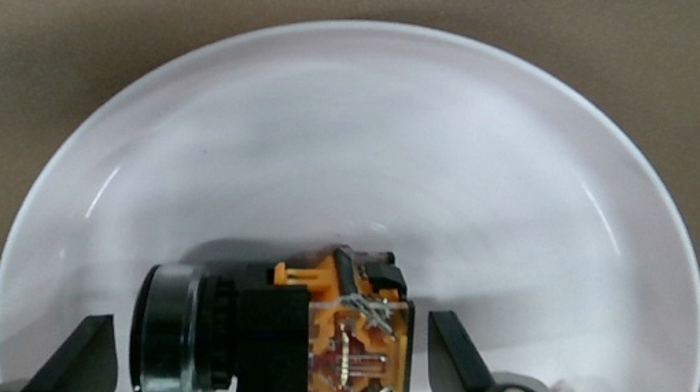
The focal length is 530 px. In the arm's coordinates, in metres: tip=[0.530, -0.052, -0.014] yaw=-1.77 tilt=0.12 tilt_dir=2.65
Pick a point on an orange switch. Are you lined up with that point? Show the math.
Orange switch: at (276, 347)
Where the gripper would land: (271, 322)
Offset right in the picture: about 0.004 m
Offset up in the picture: about 0.016 m (measured in the arm's xy plane; from this camera angle, the point appears below the landing spot)
Picture right, in the arm's axes = (cos(yaw), sin(yaw)) = (cos(-1.77), sin(-1.77)) = (-0.198, -0.980)
Picture up, in the arm's axes = (-sin(yaw), cos(yaw)) = (0.980, -0.198)
Move = offset right * picture right + offset up * picture up = 0.004 * (-0.198, -0.980) + 0.016 * (0.980, -0.198) = (0.015, -0.007) m
Goal = tip + move = (0.530, -0.052) + (0.015, -0.007) = (0.545, -0.059) m
Distance to move = sqrt(0.015^2 + (-0.007)^2) = 0.017 m
Lined up (within 0.02 m)? 0.017 < 0.02, so yes
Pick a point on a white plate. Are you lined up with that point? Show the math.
White plate: at (345, 143)
Where the gripper would land: (271, 322)
Offset right in the picture: about 0.022 m
Offset up in the picture: about 0.059 m
Picture right, in the arm's axes = (cos(yaw), sin(yaw)) = (cos(-1.77), sin(-1.77)) = (-0.198, -0.980)
Picture up, in the arm's axes = (-sin(yaw), cos(yaw)) = (0.980, -0.198)
Move = offset right * picture right + offset up * picture up = 0.022 * (-0.198, -0.980) + 0.059 * (0.980, -0.198) = (0.053, -0.033) m
Goal = tip + move = (0.530, -0.052) + (0.053, -0.033) = (0.583, -0.085) m
Distance to move = sqrt(0.053^2 + (-0.033)^2) = 0.062 m
Lined up (within 0.02 m)? 0.062 >= 0.02, so no
